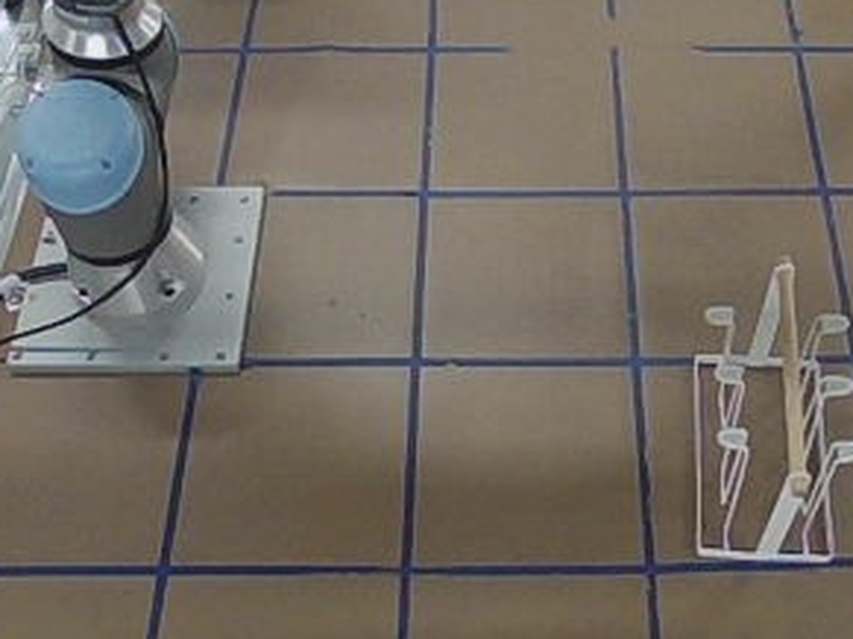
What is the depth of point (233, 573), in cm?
106.2
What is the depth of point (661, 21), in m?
1.440
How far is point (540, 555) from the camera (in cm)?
106.9
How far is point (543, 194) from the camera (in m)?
1.294
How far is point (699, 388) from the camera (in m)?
1.148
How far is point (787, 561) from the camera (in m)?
1.063
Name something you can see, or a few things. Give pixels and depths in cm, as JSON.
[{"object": "white wire cup rack", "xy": [766, 461], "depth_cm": 111.4}]
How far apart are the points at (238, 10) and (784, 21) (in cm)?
73.0
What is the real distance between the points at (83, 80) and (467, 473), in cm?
53.8
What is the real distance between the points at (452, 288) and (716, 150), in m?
0.376
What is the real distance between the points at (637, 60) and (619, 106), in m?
0.090
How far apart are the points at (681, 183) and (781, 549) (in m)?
0.482
